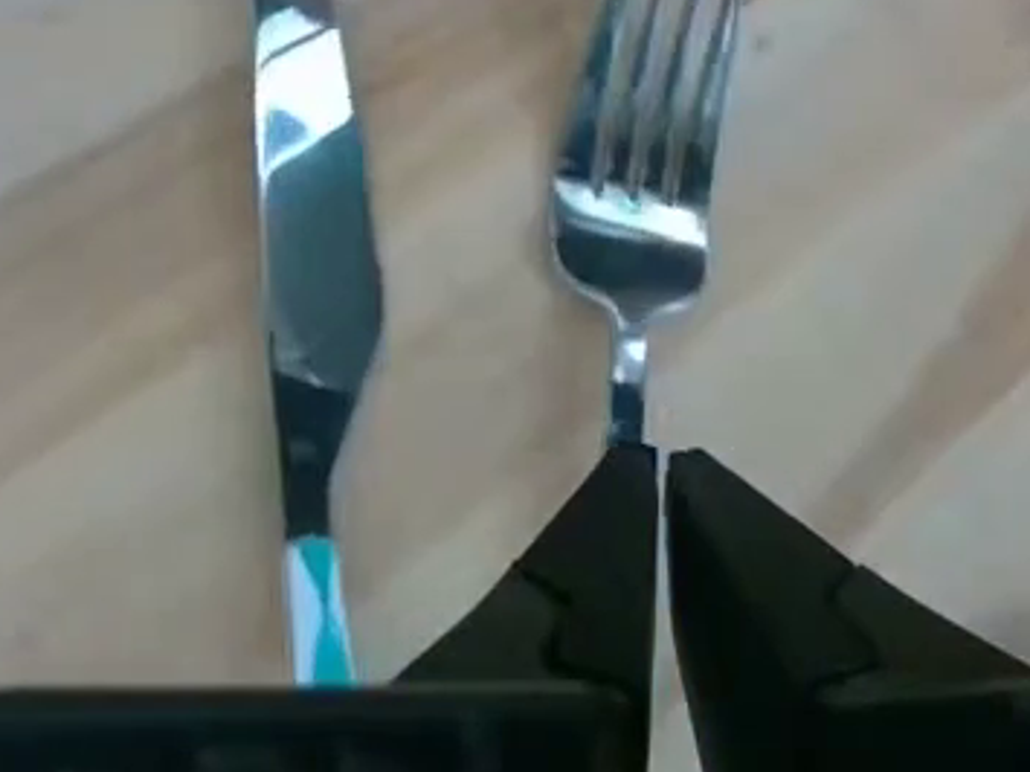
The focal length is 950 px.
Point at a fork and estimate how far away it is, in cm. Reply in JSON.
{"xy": [631, 187], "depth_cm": 16.0}
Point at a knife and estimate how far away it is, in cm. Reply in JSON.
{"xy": [320, 271], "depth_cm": 14.5}
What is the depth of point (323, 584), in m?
0.14
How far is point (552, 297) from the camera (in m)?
0.16
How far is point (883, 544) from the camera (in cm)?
17.2
